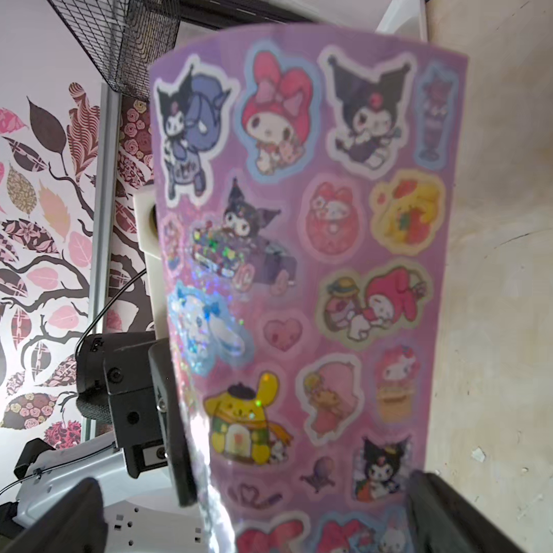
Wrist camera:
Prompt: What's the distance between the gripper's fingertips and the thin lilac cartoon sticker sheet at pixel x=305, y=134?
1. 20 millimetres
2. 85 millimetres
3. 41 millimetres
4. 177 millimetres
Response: 2

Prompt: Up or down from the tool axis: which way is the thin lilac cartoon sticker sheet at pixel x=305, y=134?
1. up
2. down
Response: 1

